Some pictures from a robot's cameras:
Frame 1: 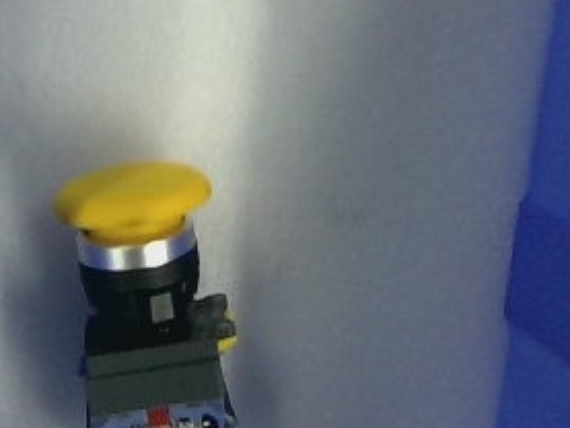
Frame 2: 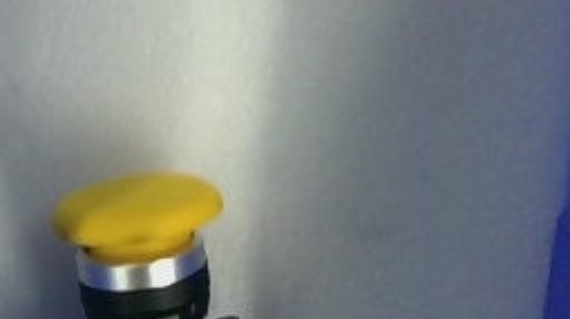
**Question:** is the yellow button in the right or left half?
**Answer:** left

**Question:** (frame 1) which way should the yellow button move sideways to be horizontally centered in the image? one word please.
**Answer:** right

